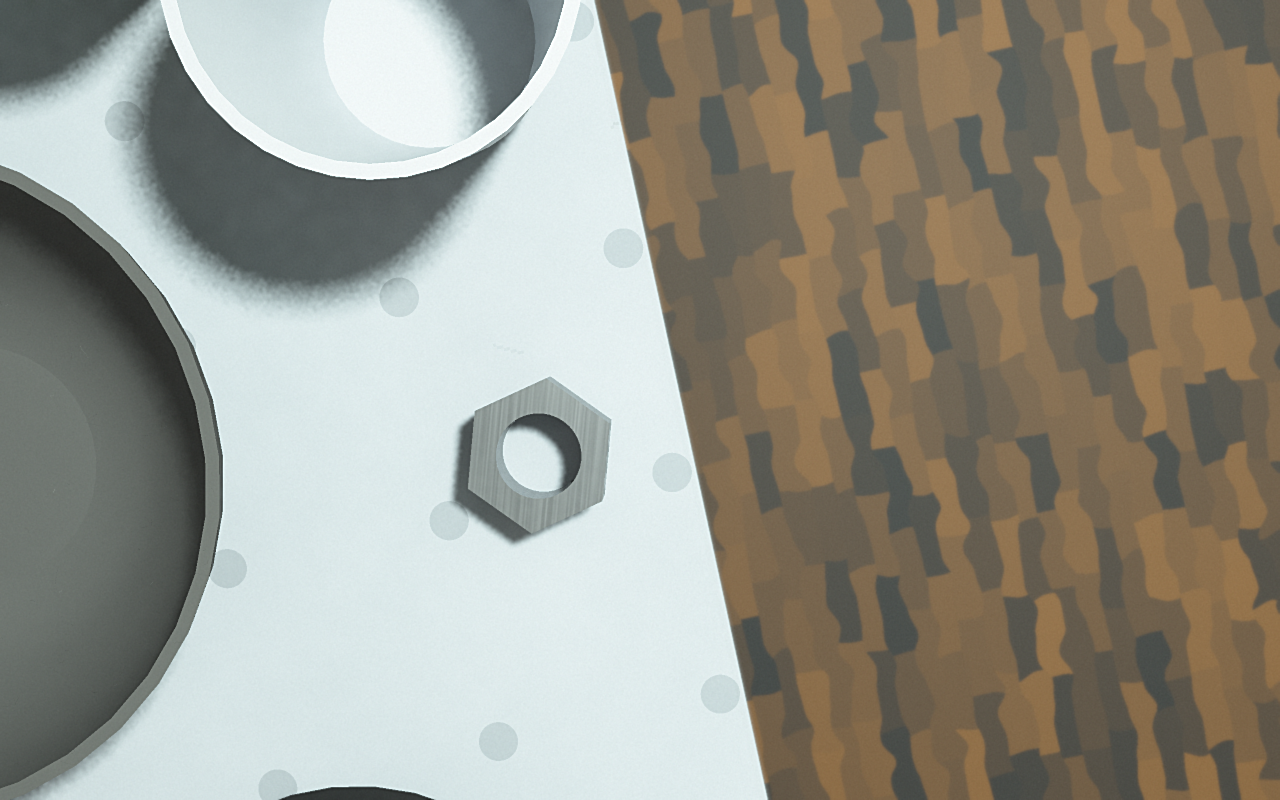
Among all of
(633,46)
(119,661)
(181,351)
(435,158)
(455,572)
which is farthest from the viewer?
(633,46)

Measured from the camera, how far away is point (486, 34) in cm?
38.6

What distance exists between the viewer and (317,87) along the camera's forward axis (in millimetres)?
373

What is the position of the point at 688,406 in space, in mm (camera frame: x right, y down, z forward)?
(35, 5, 1164)

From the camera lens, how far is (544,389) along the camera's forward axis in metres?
0.376

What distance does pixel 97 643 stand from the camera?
379mm

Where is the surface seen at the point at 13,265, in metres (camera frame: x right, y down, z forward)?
(-0.149, -0.032, 0.379)

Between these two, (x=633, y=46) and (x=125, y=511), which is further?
(x=633, y=46)

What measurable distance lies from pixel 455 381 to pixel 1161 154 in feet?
2.906

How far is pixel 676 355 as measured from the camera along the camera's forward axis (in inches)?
45.77

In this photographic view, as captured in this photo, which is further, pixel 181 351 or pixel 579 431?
pixel 579 431

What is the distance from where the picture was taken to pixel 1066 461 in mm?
1163

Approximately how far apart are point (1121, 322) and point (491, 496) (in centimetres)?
87.4

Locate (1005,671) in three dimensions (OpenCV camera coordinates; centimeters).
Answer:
(26.8, 19.9, 117.0)

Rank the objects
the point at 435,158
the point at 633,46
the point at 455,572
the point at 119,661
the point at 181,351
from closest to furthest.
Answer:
the point at 435,158
the point at 181,351
the point at 119,661
the point at 455,572
the point at 633,46

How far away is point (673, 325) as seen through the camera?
3.811 ft

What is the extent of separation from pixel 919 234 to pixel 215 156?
82.7cm

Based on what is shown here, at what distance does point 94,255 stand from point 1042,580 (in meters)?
0.923

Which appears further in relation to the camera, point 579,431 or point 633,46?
point 633,46

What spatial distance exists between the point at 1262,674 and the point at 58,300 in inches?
39.80

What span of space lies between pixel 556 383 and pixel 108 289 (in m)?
0.106

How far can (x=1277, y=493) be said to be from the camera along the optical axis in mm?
1162

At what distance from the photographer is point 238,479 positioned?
15.56 inches
